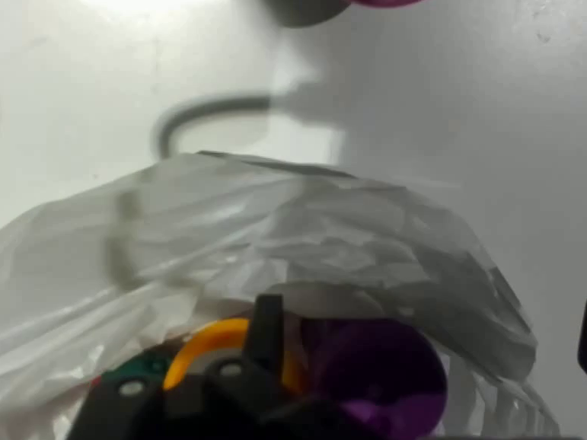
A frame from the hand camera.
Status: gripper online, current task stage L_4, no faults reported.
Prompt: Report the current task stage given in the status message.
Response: The current task stage is L_4.

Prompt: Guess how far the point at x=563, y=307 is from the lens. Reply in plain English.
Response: The estimated depth of the point at x=563, y=307 from the camera is 0.223 meters.

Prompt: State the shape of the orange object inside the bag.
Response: Curved, like a ring

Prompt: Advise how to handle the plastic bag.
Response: Grip it gently and avoid snagging the thin plastic, since it could tear.

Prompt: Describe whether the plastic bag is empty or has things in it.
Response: It has things in it

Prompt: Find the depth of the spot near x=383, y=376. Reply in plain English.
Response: The depth of the spot near x=383, y=376 is 0.164 meters.

